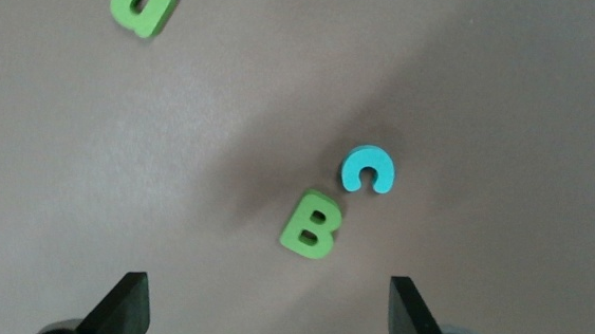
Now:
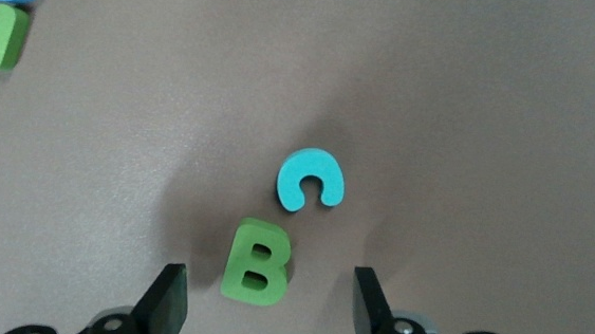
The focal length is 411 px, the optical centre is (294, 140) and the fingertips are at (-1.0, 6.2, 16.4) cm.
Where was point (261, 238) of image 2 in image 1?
[320, 207]
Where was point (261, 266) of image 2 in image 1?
[315, 228]
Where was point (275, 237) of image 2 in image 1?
[331, 208]
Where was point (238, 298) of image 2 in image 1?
[292, 249]
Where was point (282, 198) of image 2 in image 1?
[344, 180]
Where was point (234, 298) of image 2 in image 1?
[289, 248]
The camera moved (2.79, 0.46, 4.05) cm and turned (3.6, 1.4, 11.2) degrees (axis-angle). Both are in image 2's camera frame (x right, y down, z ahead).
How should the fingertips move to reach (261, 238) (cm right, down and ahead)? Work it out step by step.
Same point in image 1: (320, 207)
Lens distortion: small
Corrected for the turn = (320, 207) rotated by (-3.6, -1.4, -11.2) degrees = (325, 228)
Shift in x = 325 - 261 = 64 px
Pixels from centre = 325 - 294 = 31 px
Depth = (focal length * move right - pixels from centre * move ahead) / shift = (411 * 2.79 - 31 * 4.05) / 64 = (1146.69 - 125.55) / 64 = 1021.14 / 64 = 16.0 cm
Right of the camera = (x - centre x) * depth / focal length = (261 - 294) * 16.0 / 411 = -1.3 cm
Down from the camera = (y - centre y) * depth / focal length = (238 - 140) * 16.0 / 411 = 3.8 cm
Offset = (right, down, depth) - fingertips = (-1.3, 3.8, 16.0) - (-1.0, 6.2, 16.4) = (-0.3, -2.4, -0.4) cm
Would the fingertips close on that exact spot? no
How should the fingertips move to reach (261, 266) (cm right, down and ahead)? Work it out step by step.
Same point in image 1: (315, 228)
Lens distortion: small
Corrected for the turn = (315, 228) rotated by (-3.6, -1.4, -11.2) degrees = (325, 250)
Shift in x = 325 - 261 = 64 px
Pixels from centre = 325 - 294 = 31 px
Depth = (focal length * move right - pixels from centre * move ahead) / shift = (411 * 2.79 - 31 * 4.05) / 64 = (1146.69 - 125.55) / 64 = 1021.14 / 64 = 16.0 cm
Right of the camera = (x - centre x) * depth / focal length = (261 - 294) * 16.0 / 411 = -1.3 cm
Down from the camera = (y - centre y) * depth / focal length = (266 - 140) * 16.0 / 411 = 4.9 cm
Offset = (right, down, depth) - fingertips = (-1.3, 4.9, 16.0) - (-1.0, 6.2, 16.4) = (-0.3, -1.3, -0.4) cm
Would the fingertips close on that exact spot? maybe
